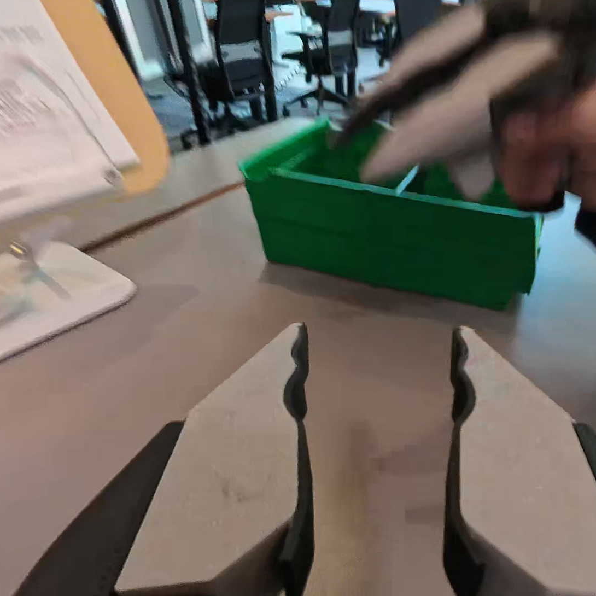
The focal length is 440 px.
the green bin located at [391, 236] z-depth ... 42.0 cm
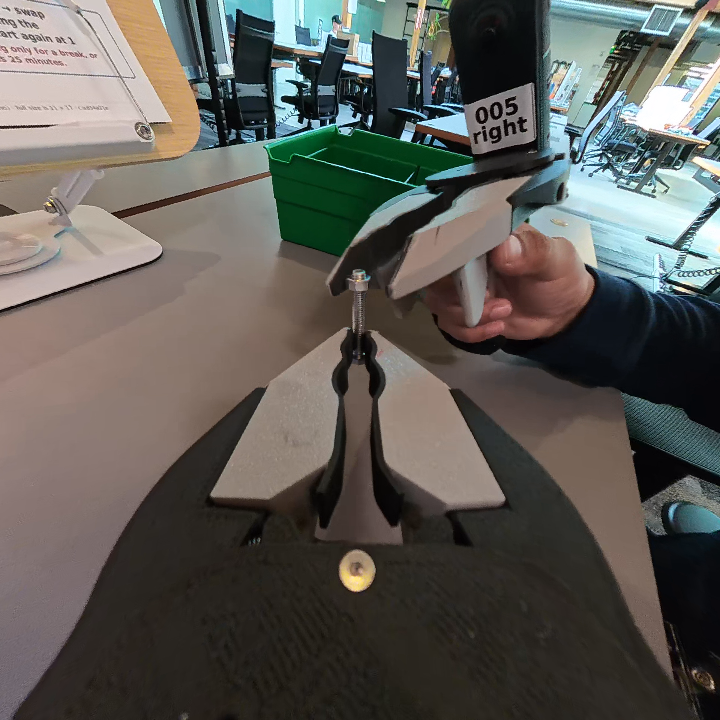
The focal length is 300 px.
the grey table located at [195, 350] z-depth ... 24.4 cm
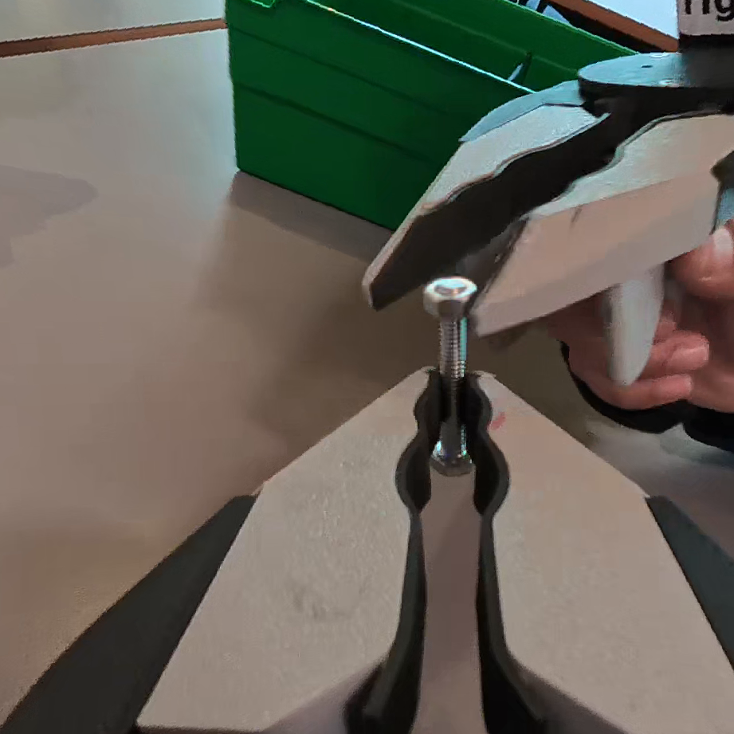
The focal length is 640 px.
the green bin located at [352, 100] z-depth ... 35.7 cm
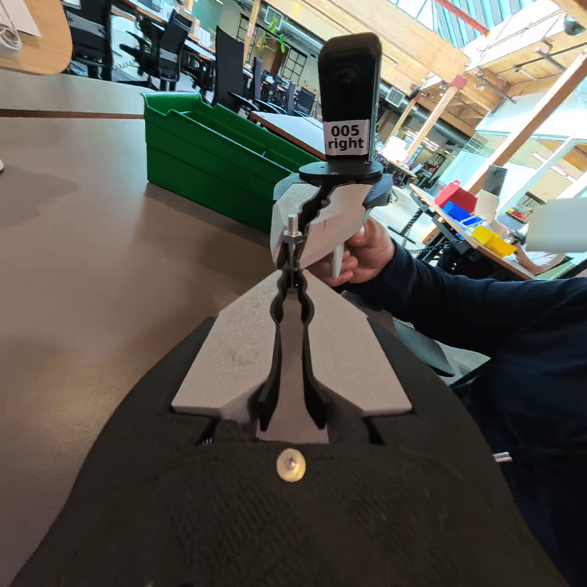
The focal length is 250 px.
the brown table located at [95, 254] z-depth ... 22.1 cm
